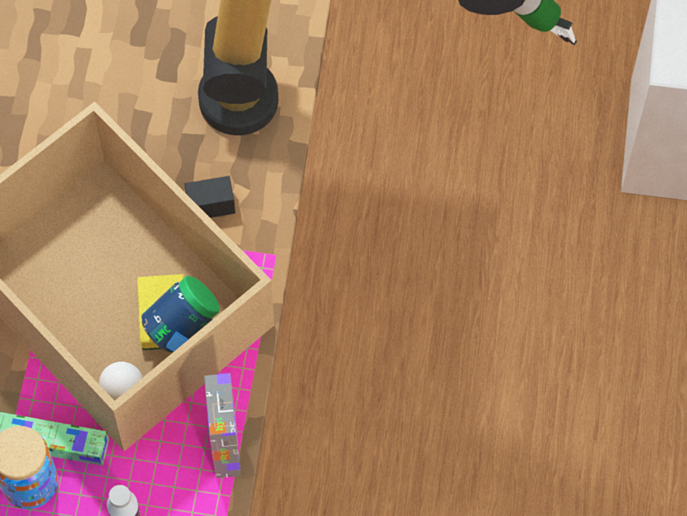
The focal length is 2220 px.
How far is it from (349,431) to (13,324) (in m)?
1.05

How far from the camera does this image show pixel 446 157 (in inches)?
175.89

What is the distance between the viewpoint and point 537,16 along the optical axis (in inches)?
127.11

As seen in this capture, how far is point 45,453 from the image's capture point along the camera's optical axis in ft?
10.36

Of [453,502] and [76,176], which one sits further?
[453,502]

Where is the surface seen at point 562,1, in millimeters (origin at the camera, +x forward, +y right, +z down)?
(4619, 456, -534)

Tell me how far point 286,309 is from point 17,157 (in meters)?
0.95

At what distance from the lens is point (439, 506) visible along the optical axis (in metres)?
4.16

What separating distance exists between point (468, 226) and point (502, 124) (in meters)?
0.24

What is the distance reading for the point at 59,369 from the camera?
129.03 inches

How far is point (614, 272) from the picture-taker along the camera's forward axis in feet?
14.32

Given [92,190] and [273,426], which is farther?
[273,426]

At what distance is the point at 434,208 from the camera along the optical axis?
4.42 metres

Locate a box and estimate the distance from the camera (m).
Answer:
[212,196], 3.421 m

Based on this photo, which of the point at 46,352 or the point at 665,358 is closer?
the point at 46,352

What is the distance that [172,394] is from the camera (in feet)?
10.75

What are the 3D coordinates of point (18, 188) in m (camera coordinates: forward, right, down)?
(3.349, -0.491, -0.105)

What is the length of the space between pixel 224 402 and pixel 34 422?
0.33 meters
